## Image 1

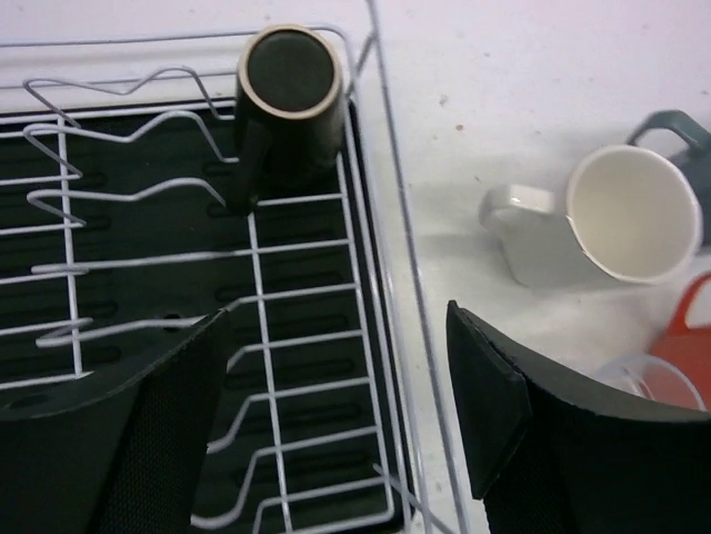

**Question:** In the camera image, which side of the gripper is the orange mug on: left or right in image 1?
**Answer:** right

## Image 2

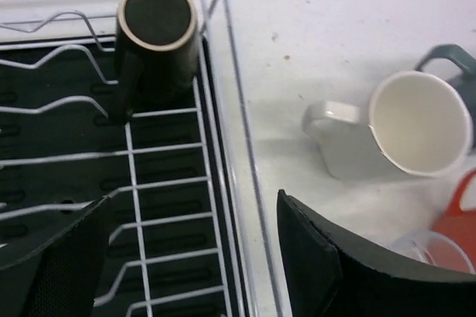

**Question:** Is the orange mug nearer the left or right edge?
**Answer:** right

